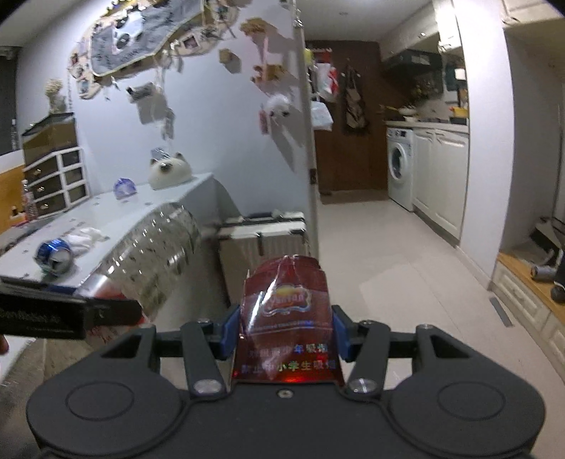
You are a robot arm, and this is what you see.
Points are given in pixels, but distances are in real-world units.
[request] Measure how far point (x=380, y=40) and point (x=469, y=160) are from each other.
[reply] approximately 2160 mm
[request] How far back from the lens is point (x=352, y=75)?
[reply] approximately 2715 mm
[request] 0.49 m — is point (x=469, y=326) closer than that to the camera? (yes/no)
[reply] no
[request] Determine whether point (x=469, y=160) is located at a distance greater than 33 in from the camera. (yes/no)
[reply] yes
